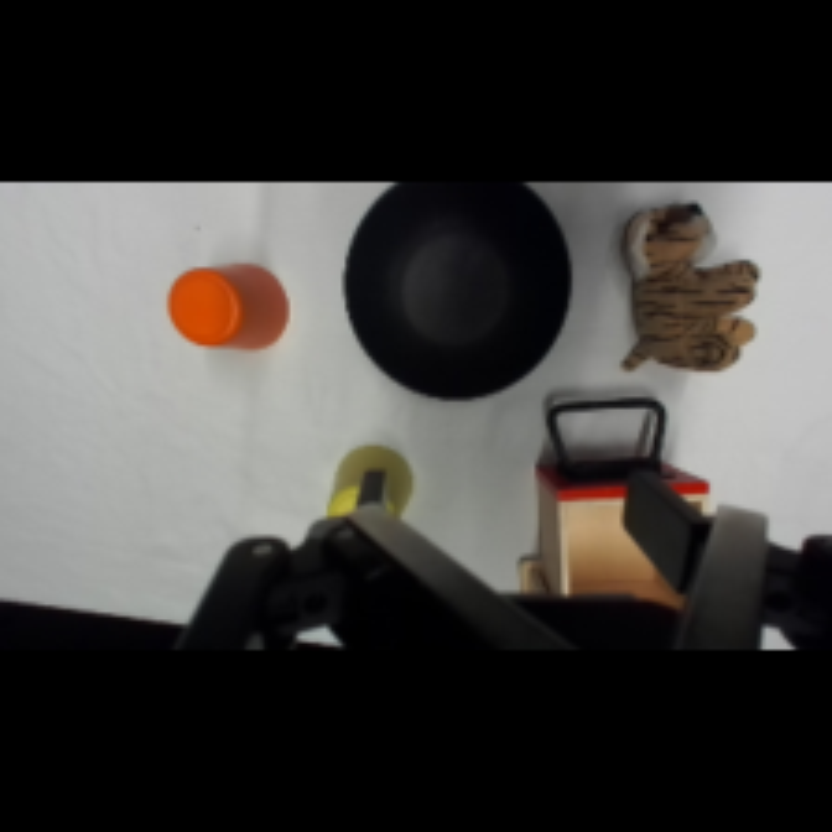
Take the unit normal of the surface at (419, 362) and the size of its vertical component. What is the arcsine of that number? 31 degrees
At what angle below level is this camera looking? 77 degrees
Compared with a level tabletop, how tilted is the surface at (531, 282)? 57 degrees
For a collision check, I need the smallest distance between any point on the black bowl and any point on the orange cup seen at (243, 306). 68 mm
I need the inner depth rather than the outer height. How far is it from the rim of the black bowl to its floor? 54 mm
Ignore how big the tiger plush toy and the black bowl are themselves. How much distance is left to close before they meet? 57 mm
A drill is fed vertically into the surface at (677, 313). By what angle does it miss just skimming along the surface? 53 degrees
